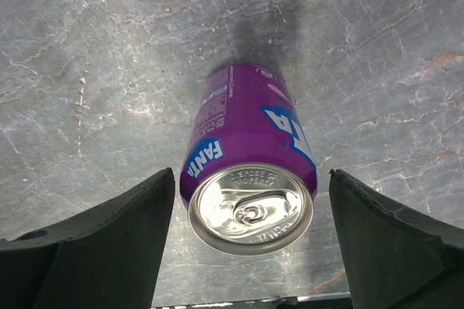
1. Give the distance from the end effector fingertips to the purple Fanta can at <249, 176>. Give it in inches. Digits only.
1.0
